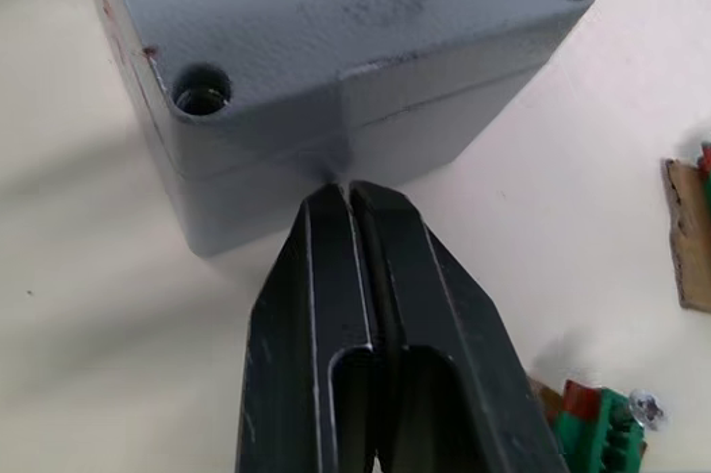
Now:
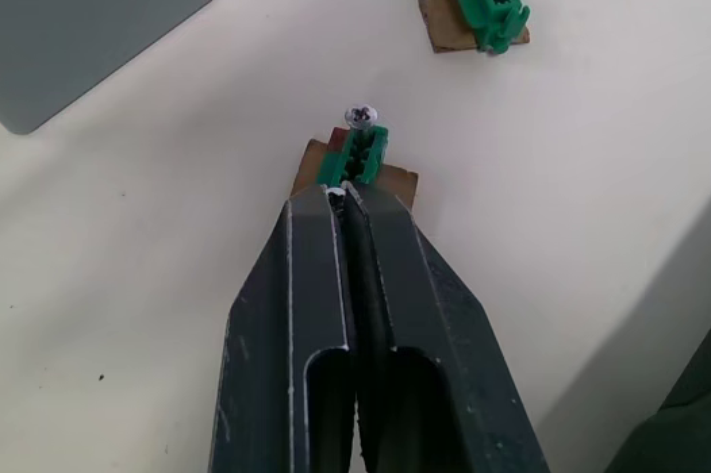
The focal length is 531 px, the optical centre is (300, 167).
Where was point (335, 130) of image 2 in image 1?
[571, 384]
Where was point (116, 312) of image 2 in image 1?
out of view
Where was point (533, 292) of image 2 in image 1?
out of view
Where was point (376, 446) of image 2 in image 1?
on the gripper
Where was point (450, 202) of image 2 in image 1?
out of view
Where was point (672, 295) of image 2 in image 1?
out of view
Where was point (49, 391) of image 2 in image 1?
out of view
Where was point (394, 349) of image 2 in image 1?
on the gripper
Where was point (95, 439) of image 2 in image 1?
out of view
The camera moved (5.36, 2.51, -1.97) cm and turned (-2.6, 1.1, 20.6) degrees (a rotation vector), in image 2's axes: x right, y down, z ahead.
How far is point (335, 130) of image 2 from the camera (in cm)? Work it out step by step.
Same point in image 1: (571, 384)
Lens distortion: small
With the camera's turn undone = (571, 384) rotated by (2.6, -1.1, -20.6) degrees = (608, 251)
Parallax in x = 608 − 335 = 273 px
Pixels from centre = 608 − 300 = 308 px
Depth = (focal length × move right − pixels from centre × move ahead) / parallax = (531 × 5.36 − 308 × (-1.97)) / 273 = (2846.16 − (-606.76)) / 273 = 3452.92 / 273 = 12.6 cm
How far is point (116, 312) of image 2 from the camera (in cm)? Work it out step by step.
Same point in image 1: out of view, so can't triangulate
Depth by eye ≈ 11.1 cm
